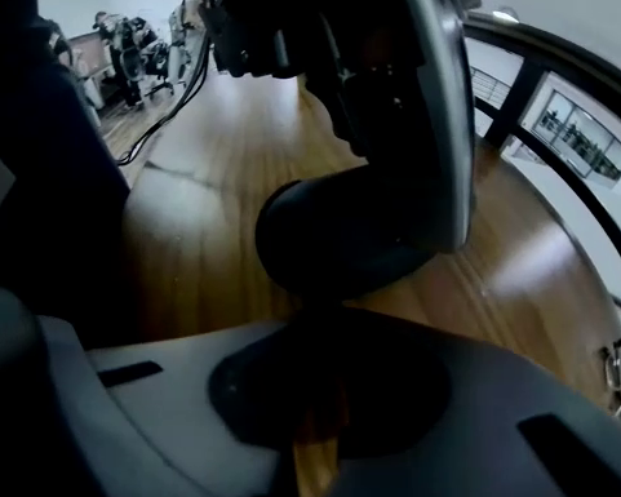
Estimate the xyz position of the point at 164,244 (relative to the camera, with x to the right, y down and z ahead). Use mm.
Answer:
(-118, 1, 143)

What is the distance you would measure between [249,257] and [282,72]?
12.0 centimetres

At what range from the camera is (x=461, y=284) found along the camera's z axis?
0.433ft

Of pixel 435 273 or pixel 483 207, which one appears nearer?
pixel 435 273

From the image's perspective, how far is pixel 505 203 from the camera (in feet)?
0.602

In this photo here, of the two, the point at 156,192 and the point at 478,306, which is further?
the point at 156,192

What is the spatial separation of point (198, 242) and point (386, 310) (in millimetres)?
147

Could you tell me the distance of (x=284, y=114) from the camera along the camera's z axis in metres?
0.268

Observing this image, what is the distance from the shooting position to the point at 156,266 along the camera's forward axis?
0.435 feet

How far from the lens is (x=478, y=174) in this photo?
20.9 cm

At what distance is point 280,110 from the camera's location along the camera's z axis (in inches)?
10.89

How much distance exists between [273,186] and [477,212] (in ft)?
0.732

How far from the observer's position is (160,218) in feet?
0.509

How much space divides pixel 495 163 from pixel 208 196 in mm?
446

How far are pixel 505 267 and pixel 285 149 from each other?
0.273 meters

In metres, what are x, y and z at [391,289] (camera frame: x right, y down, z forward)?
(0.055, 0.030, 0.128)

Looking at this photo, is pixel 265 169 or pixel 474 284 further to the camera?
pixel 265 169

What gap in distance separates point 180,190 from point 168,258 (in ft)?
0.256

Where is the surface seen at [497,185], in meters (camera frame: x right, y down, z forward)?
(0.278, -0.083, 0.203)

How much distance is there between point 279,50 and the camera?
64mm

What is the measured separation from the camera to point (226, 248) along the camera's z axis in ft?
0.476
